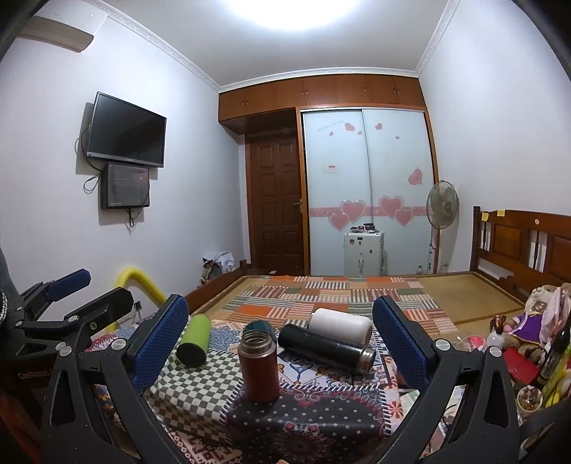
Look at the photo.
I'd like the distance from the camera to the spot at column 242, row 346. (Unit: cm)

Depth: 30.0 centimetres.

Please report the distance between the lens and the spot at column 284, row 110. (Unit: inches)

About 90.9 inches.

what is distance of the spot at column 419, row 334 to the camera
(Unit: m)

0.072 metres from the camera.

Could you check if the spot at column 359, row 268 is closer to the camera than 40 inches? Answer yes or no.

No.

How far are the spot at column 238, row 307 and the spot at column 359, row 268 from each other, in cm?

I'd say 127.2 centimetres.

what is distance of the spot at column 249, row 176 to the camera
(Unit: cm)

Maybe 316.2 centimetres.

